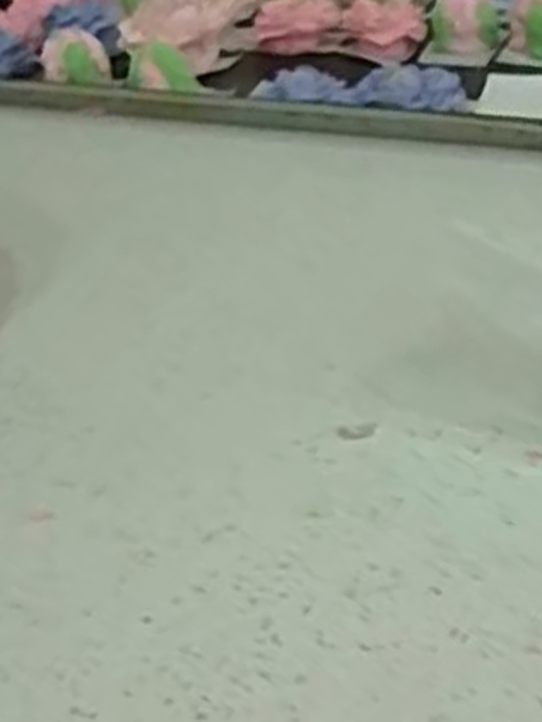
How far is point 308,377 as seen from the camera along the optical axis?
514 millimetres

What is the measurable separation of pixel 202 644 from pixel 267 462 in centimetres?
10.4

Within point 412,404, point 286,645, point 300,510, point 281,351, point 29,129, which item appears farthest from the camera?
point 29,129

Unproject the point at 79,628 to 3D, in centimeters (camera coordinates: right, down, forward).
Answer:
(-6.9, 9.7, 38.8)

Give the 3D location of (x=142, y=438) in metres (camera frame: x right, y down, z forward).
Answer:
(-0.057, 0.035, 0.485)

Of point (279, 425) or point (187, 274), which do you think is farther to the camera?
point (187, 274)

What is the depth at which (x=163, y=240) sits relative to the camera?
0.65m

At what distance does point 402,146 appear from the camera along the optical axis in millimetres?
698

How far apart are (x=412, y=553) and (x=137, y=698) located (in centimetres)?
11.5

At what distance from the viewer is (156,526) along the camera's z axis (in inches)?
17.03

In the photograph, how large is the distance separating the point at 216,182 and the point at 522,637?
0.42 meters

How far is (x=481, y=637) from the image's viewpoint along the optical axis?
36.1cm

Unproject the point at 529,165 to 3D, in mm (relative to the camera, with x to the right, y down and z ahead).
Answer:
(156, -117, 652)

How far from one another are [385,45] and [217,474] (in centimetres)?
50.4

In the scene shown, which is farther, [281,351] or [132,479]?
[281,351]

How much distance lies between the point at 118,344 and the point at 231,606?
0.657 ft

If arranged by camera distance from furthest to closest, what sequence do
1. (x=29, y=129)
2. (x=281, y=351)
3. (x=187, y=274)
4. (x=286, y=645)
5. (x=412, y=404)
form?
(x=29, y=129), (x=187, y=274), (x=281, y=351), (x=412, y=404), (x=286, y=645)

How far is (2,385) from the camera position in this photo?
53.6cm

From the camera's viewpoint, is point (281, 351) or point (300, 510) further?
point (281, 351)

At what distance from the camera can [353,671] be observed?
0.36 m

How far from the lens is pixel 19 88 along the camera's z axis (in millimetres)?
847

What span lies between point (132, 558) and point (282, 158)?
0.37 metres

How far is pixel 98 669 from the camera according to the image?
1.217ft
